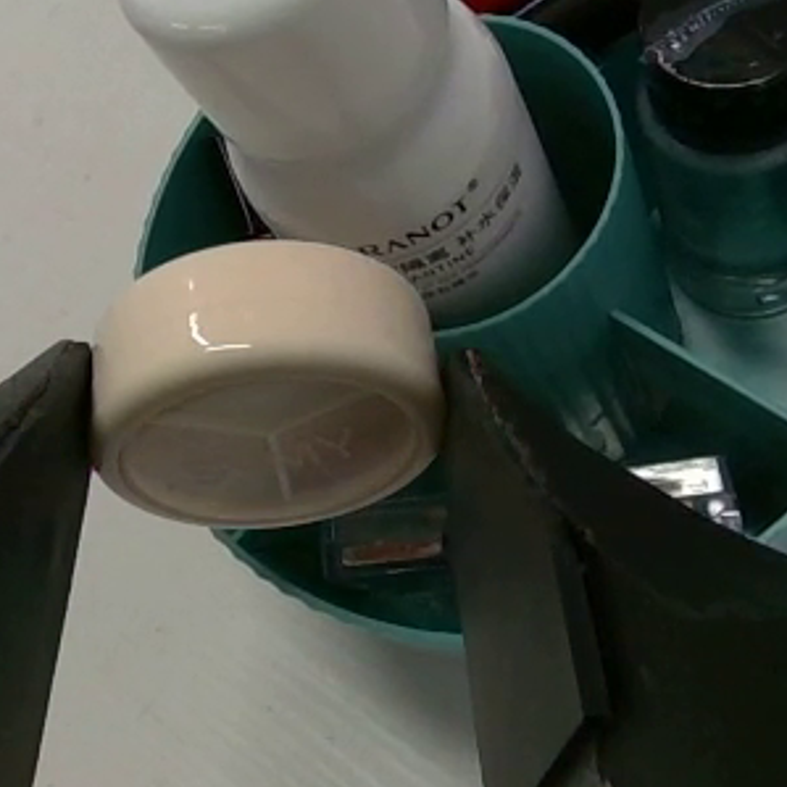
- Moving your eyes upward from the bottom of the picture, which do you hit first: the round compact or the white bottle at (330,46)?
= the round compact
- Swinging the camera right or left: which one points it more at the round compact?
= left
- Moving sideways, through which edge could the round compact leave the frame after the shorter trip: right or left?
= left
